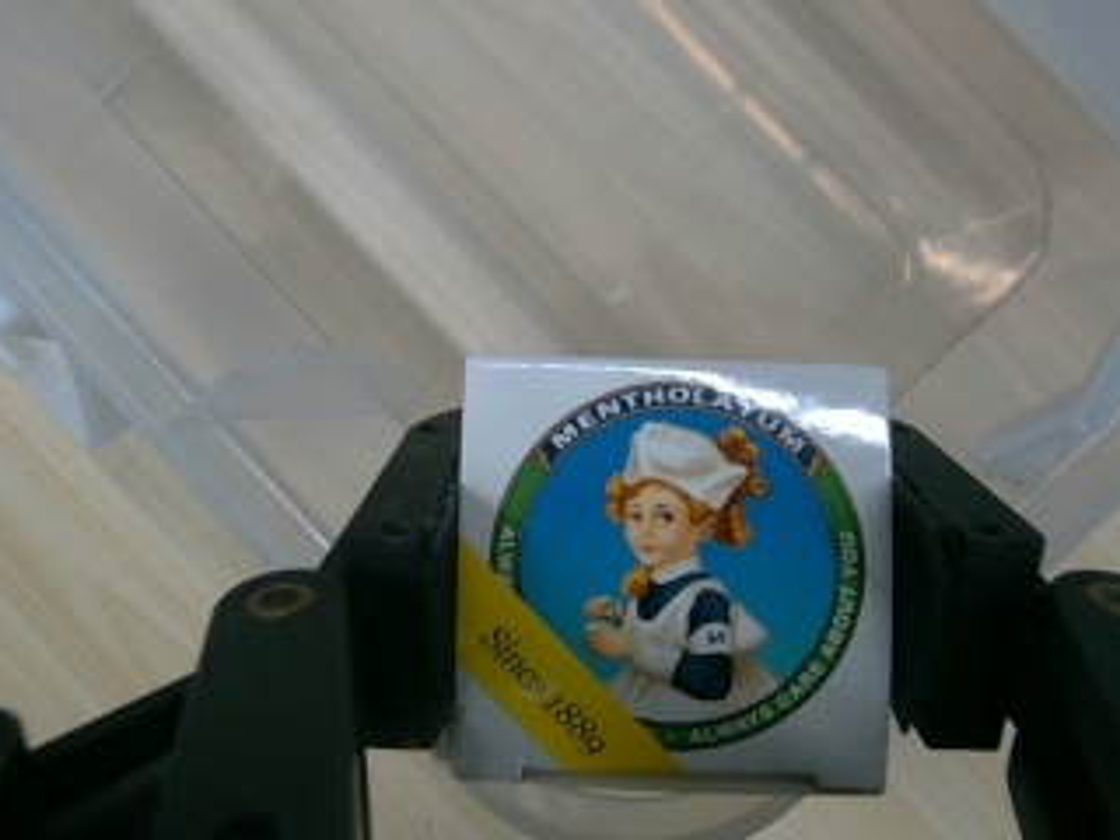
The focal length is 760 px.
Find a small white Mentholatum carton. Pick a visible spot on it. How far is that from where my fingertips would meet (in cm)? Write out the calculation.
Where the fingertips would meet: pixel (650, 463), depth: about 11.2 cm
Small white Mentholatum carton: pixel (677, 523), depth: about 7.5 cm
Forward = object depth - fingertip depth = 7.5 - 11.2 = -3.7 cm
Right of the fingertips: about 0.0 cm
Down from the fingertips: about 0.4 cm
Total distance = sqrt(forward^2 + right^2 + down^2) = sqrt((-3.7)^2 + 0.0^2 + 0.4^2) = 3.7 cm
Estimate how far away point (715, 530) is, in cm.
7.5
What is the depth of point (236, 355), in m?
0.212
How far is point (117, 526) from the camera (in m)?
0.214
